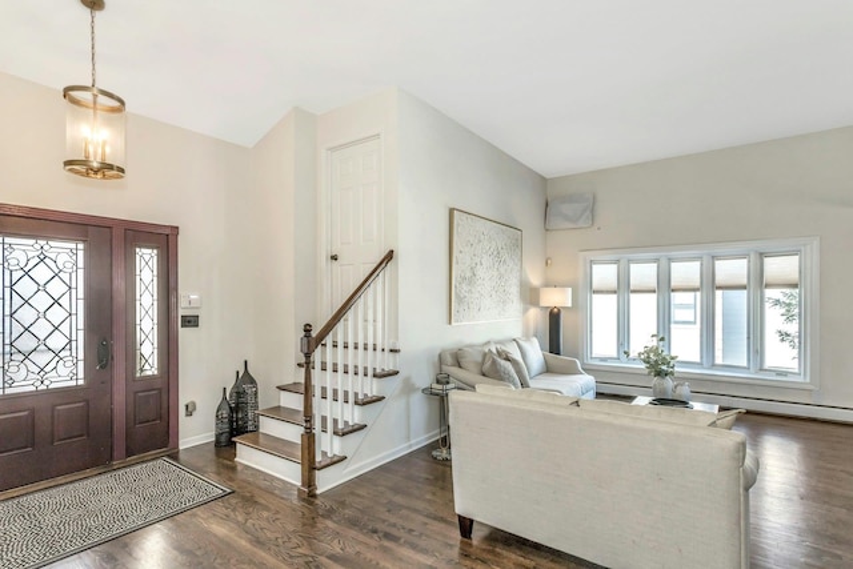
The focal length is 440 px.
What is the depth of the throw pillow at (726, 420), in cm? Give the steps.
Edge pixels: (711, 425), (744, 410)
Physical size ≈ 15.9 cm
Size in the image = √((744 - 711)² + (425 - 410)²) = 36 px
Depth = focal length · physical size / size in the image = 440 · 15.9 / 36 = 194.3 cm
